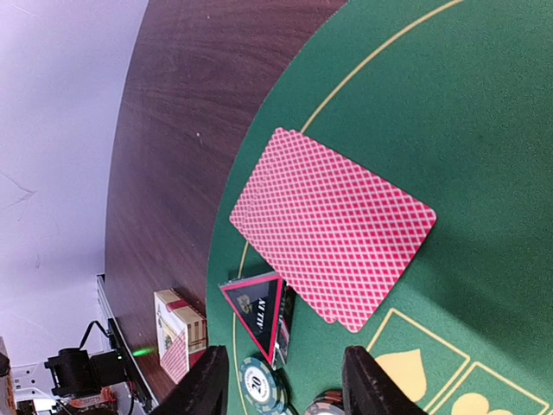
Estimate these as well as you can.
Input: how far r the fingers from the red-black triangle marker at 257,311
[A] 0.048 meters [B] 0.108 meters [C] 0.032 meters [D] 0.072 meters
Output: D
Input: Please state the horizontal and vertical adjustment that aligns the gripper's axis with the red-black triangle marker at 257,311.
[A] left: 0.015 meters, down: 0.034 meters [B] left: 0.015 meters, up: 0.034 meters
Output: A
